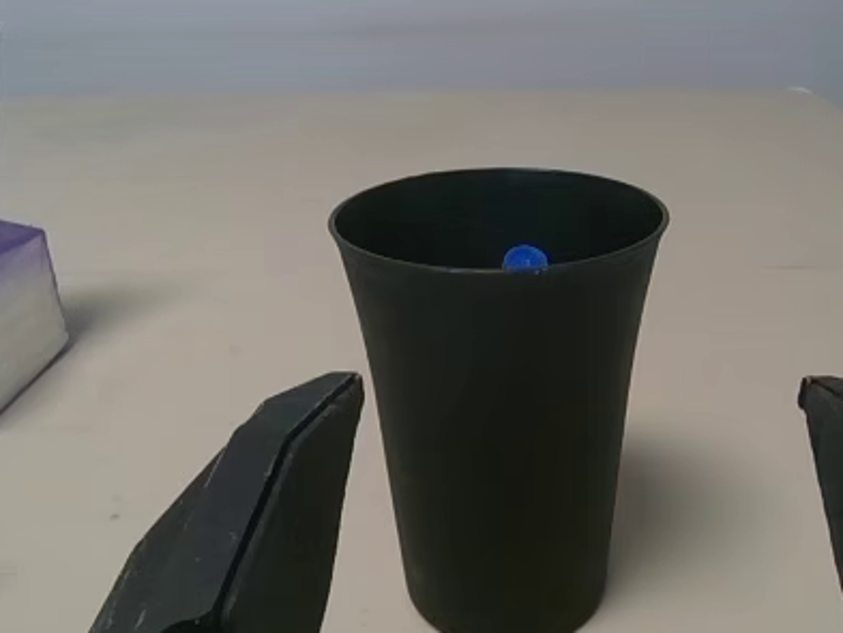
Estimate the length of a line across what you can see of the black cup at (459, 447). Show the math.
Real size ≈ 13.0 cm
Edge pixels: (430, 620), (507, 169)
Size in the image = √((507 − 430)² + (620 − 169)²) = 458 px
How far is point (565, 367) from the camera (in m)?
0.192
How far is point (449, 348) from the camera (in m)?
0.186
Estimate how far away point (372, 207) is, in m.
0.229
